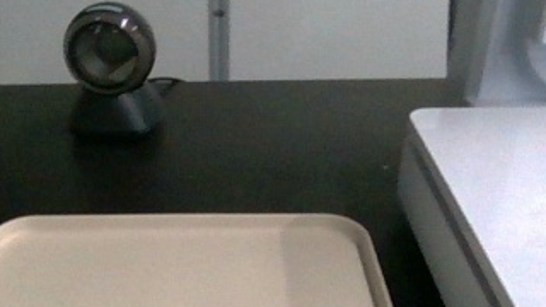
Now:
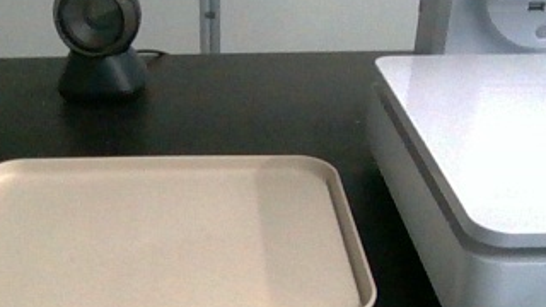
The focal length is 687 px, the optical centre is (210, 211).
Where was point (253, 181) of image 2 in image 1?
[279, 244]
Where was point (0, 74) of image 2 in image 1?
[8, 105]
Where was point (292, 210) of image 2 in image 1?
[322, 281]
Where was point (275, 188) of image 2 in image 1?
[302, 253]
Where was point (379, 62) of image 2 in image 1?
[414, 115]
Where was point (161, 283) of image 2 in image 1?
out of view
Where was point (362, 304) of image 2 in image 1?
out of view
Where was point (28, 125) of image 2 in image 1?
[37, 169]
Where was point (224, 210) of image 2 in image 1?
[249, 280]
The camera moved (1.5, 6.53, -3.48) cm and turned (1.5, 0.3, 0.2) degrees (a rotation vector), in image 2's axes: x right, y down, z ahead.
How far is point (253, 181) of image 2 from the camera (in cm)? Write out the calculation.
Same point in image 1: (279, 244)
Lens distortion: small
Without the rotation = (279, 244) rotated by (-1.5, -0.3, -0.2) degrees = (276, 262)
Shift in y = 262 - 181 = 81 px
Pixels from centre = 262 - 211 = 51 px
Depth = (focal length · move down - pixels from centre · move ahead) / shift = (687 · 6.53 - 51 · (-3.48)) / 81 = (4486.11 - (-177.48)) / 81 = 4663.59 / 81 = 57.6 cm
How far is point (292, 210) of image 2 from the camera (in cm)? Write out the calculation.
Same point in image 1: (322, 281)
Lens distortion: small
Without the rotation = (322, 281) rotated by (-1.5, -0.3, -0.2) degrees = (319, 299)
Shift in y = 299 - 210 = 89 px
Pixels from centre = 299 - 211 = 88 px
Depth = (focal length · move down - pixels from centre · move ahead) / shift = (687 · 6.53 - 88 · (-3.48)) / 89 = (4486.11 - (-306.24)) / 89 = 4792.35 / 89 = 53.8 cm
